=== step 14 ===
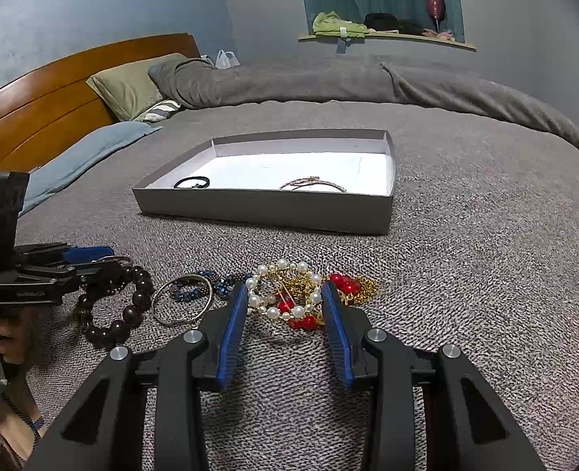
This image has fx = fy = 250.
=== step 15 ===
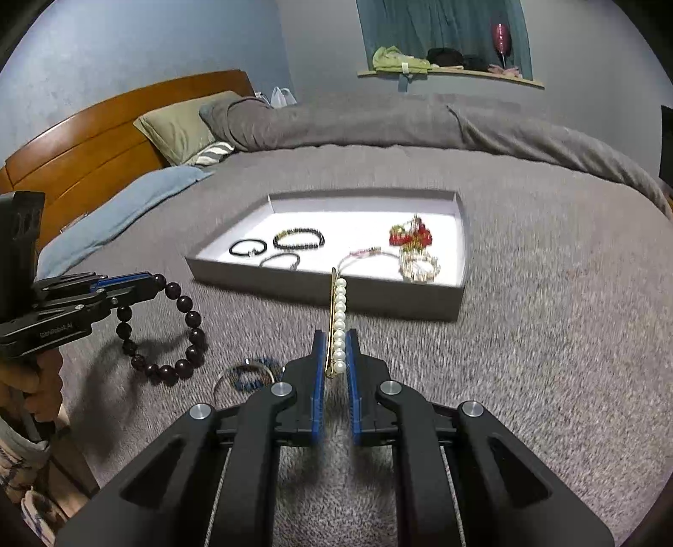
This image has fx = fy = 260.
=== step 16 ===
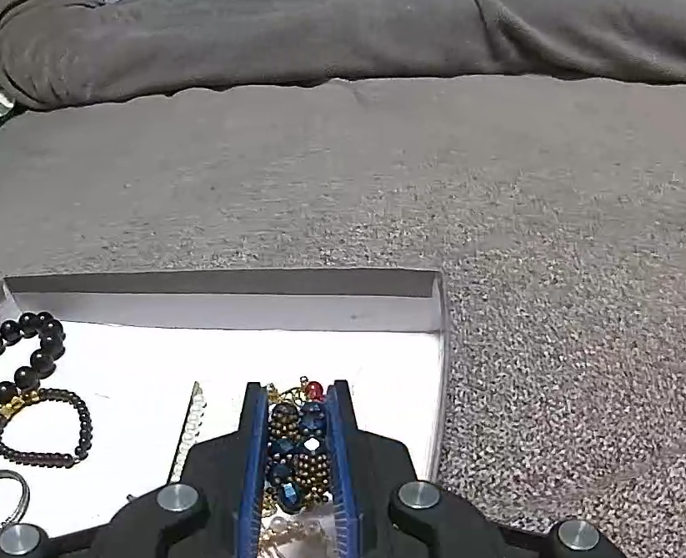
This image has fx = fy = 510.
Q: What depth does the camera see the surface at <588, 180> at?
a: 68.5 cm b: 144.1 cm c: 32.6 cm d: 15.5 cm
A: c: 32.6 cm
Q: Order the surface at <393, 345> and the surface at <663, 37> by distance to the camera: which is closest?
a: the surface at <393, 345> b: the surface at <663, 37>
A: a: the surface at <393, 345>
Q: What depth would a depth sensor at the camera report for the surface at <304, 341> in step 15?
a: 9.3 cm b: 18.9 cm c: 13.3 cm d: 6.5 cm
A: b: 18.9 cm
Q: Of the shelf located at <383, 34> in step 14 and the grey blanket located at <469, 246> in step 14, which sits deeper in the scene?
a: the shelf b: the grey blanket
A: a: the shelf
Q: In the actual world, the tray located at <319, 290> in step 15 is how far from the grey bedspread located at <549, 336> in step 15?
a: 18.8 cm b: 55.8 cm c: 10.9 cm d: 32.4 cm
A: a: 18.8 cm
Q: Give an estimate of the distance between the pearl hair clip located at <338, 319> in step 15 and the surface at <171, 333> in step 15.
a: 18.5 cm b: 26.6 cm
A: a: 18.5 cm
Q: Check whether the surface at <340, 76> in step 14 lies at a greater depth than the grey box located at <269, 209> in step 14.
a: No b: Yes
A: b: Yes
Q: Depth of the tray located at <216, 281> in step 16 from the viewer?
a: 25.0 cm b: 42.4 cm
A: a: 25.0 cm
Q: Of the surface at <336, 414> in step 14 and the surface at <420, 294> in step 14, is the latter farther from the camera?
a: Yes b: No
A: a: Yes
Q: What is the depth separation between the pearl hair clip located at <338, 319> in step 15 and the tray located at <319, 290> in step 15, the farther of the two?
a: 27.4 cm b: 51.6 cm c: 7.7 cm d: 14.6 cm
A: c: 7.7 cm
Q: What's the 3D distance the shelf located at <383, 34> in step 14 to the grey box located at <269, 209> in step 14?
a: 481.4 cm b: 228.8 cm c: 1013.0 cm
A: b: 228.8 cm
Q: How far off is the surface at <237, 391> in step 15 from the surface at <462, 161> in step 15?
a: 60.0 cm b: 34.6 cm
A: a: 60.0 cm
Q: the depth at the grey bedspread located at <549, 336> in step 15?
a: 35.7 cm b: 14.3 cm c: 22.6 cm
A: b: 14.3 cm
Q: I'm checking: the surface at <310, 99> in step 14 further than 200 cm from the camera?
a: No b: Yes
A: a: No
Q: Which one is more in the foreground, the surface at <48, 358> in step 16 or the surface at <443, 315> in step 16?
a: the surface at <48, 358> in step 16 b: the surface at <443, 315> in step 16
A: b: the surface at <443, 315> in step 16
